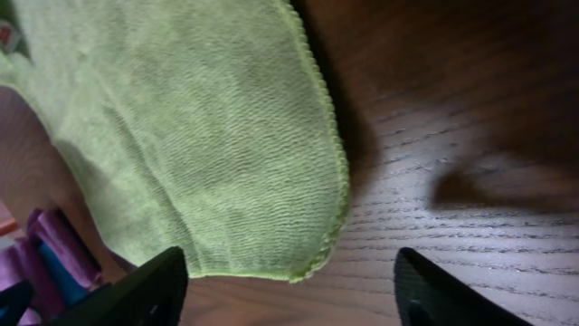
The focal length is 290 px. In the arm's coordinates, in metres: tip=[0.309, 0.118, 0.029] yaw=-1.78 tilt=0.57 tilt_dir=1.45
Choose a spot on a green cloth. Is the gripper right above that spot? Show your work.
Green cloth: at (172, 87)
Spot straight below the gripper: (332, 214)
Gap right in the picture ≈ -0.100 m
Gap up in the picture ≈ 0.037 m
Picture right, in the arm's axes = (cos(yaw), sin(yaw)) = (cos(-1.78), sin(-1.78)) = (-0.208, -0.978)
Picture up, in the arm's axes = (-sin(yaw), cos(yaw)) = (0.978, -0.208)
Move = gap right × picture right + gap up × picture up = -0.100 × (-0.208, -0.978) + 0.037 × (0.978, -0.208) = (0.057, 0.090) m
Goal = tip + move = (0.309, 0.118) + (0.057, 0.090) = (0.366, 0.208) m
Length of the move = √(0.057² + 0.090²) = 0.107 m
Lined up (within 0.02 m)? 0.107 ≥ 0.02, so no
